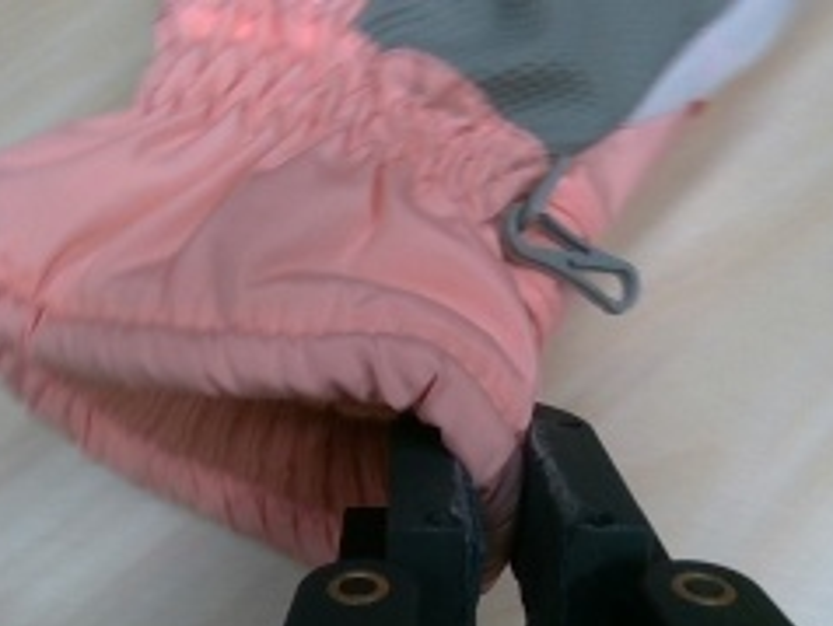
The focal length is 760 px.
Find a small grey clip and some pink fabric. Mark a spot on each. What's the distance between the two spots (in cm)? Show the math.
Small grey clip: pixel (572, 260), depth ≈ 12.8 cm
Pink fabric: pixel (295, 306), depth ≈ 10.3 cm
Difference across the image ≈ 4.4 cm
Depth difference = 12.8 - 10.3 = 2.5 cm
Distance = sqrt(difference across the image^2 + depth difference^2) = sqrt(4.4^2 + 2.5^2) = 5.1 cm
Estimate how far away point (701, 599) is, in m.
0.071
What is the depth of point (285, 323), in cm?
10.2
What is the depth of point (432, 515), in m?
0.081
